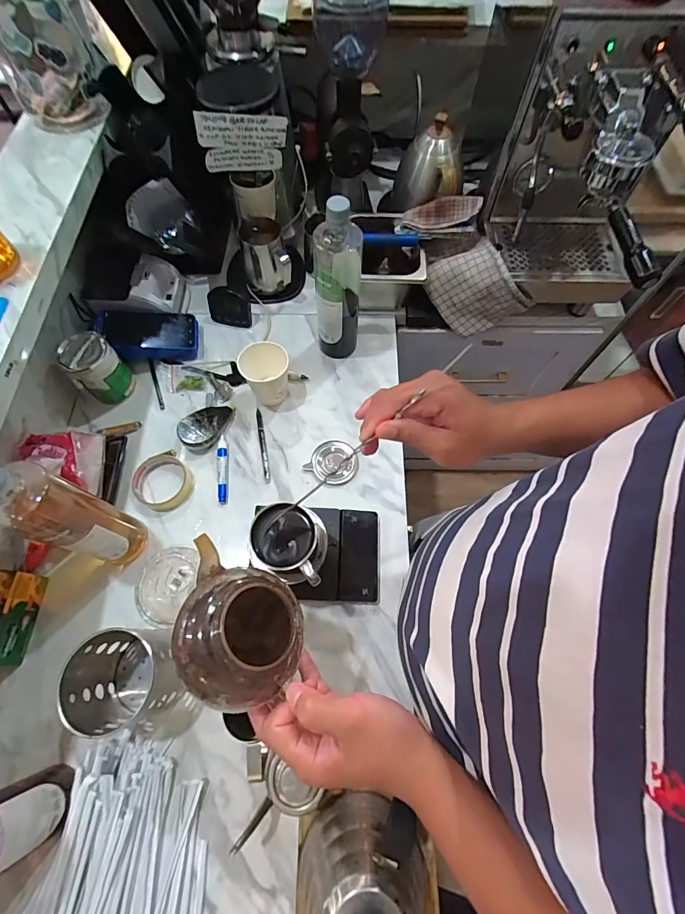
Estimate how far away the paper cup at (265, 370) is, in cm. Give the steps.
Edges: (269, 340), (269, 408)
Actual size parallel to the image plane ≈ 11.2 cm
Size in pixels = 408 − 340 = 68 px
Focal length ≈ 400 px
Distance = focal length × actual size ÷ size in pixels = 400 × 11.2 ÷ 68 = 65.9 cm
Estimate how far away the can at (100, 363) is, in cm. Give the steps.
Edges: (68, 338), (123, 401)
Actual size parallel to the image plane ≈ 13.8 cm
Size in pixels = √((123 − 68)² + (401 − 338)²) = 84 px
Distance = focal length × actual size ÷ size in pixels = 400 × 13.8 ÷ 84 = 65.7 cm
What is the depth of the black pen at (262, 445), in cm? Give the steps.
Edges: (257, 407), (268, 483)
Actual size parallel to the image plane ≈ 12.7 cm
Size in pixels = √((268 − 257)² + (483 − 407)²) = 77 px
Distance = focal length × actual size ÷ size in pixels = 400 × 12.7 ÷ 77 = 66.0 cm
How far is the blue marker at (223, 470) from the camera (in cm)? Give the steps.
Edges: (222, 436), (223, 505)
Actual size parallel to the image plane ≈ 11.1 cm
Size in pixels = √((223 − 222)² + (505 − 436)²) = 69 px
Distance = focal length × actual size ÷ size in pixels = 400 × 11.1 ÷ 69 = 64.3 cm
